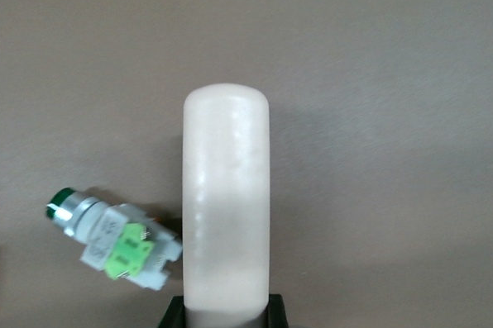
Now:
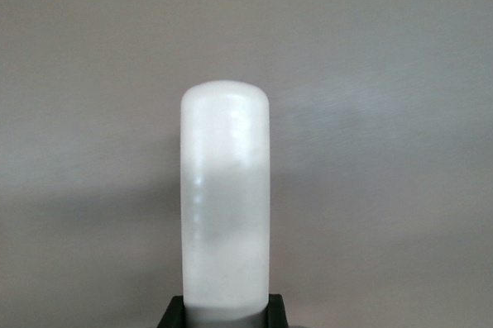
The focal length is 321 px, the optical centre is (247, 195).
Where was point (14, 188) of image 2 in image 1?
[62, 141]
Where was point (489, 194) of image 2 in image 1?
out of view
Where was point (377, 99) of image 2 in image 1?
[481, 24]
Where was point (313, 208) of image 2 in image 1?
[409, 152]
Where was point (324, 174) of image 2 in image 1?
[421, 112]
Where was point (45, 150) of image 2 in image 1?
[99, 96]
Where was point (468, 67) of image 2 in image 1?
out of view
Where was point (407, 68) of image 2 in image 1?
out of view
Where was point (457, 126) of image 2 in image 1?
out of view
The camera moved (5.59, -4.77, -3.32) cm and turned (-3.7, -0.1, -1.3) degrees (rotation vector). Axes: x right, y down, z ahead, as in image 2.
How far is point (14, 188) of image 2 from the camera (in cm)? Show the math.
Same point in image 1: (62, 141)
Lens distortion: small
Corrected for the turn = (62, 141) rotated by (3.7, 0.1, 1.3) degrees = (62, 115)
Disparity in y = 115 - 188 = -73 px
Pixels from centre = 115 - 195 = -80 px
Depth = (focal length * move down - pixels from centre * move ahead) / disparity = (321 * (-4.77) - (-80) * (-3.32)) / (-73) = (-1531.17 - 265.6) / (-73) = -1796.77 / (-73) = 24.6 cm
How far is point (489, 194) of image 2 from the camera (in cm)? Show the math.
Same point in image 1: out of view, so can't triangulate
Estimated depth ~ 22.0 cm
